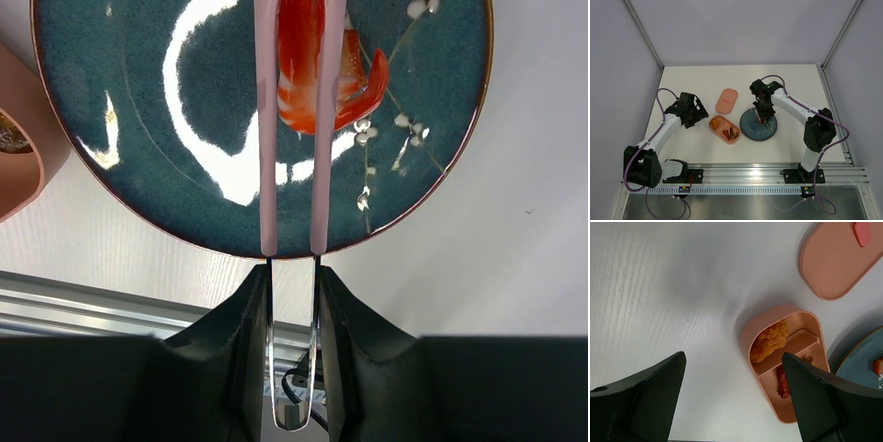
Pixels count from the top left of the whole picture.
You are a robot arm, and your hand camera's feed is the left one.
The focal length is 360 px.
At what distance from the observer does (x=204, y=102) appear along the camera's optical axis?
0.649 ft

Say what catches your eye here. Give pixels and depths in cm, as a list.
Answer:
- glazed teal plate (92, 120): 18.7 cm

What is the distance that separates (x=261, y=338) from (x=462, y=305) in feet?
0.93

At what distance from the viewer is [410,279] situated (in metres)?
0.31

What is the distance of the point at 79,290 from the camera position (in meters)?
0.32

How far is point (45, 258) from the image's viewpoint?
0.948ft

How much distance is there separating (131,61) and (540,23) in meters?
0.21

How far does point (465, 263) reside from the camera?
301 mm

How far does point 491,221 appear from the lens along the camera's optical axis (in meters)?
0.27

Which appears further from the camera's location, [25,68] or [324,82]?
[25,68]

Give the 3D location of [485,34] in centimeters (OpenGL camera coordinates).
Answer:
(8.3, 8.5, -15.8)

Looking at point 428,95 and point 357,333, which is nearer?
point 357,333

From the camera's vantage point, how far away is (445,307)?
341mm

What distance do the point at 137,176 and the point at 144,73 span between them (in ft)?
0.19

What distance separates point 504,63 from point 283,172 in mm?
137

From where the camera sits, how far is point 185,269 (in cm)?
30.1

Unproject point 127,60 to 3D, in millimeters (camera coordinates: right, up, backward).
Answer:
(-84, 81, -176)

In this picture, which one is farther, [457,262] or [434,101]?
[457,262]
